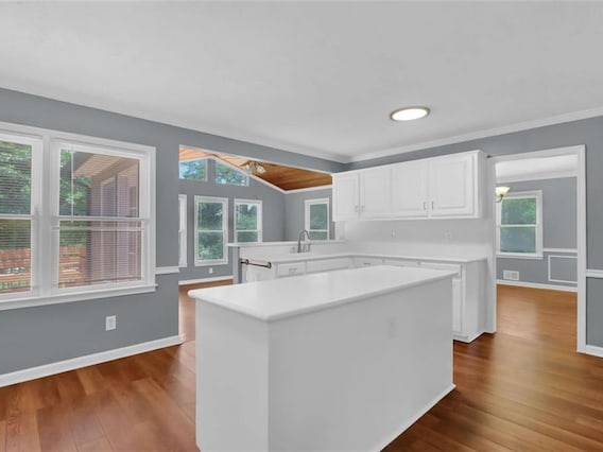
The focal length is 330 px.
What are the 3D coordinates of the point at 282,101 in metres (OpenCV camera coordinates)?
(-0.18, -1.16, 3.10)

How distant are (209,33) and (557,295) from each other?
7.28 meters

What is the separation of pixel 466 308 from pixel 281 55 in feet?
10.6

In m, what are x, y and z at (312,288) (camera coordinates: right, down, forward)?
(0.06, 0.35, 1.87)

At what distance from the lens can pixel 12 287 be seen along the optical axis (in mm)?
2741

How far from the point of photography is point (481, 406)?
2.35 metres

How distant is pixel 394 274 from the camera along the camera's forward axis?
2459 mm

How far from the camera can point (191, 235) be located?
7720 millimetres

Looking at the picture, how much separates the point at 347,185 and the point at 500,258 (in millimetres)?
4737

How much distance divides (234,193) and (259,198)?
775 millimetres

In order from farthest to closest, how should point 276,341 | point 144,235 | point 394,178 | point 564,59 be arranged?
point 394,178
point 144,235
point 564,59
point 276,341

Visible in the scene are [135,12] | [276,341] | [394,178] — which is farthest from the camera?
[394,178]

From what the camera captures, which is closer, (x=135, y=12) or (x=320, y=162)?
(x=135, y=12)

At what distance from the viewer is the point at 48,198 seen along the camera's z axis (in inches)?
113

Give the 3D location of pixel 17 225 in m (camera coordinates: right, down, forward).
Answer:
(-2.38, 0.00, 2.76)

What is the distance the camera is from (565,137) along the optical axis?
3.53 m

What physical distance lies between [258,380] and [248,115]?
2792 mm

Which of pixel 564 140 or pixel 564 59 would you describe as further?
pixel 564 140

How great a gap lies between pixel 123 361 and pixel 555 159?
278 inches

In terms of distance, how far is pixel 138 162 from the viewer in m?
3.46

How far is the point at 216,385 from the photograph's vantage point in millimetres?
1648

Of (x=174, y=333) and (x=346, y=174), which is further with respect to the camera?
(x=346, y=174)

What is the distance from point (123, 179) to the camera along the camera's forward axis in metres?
3.35
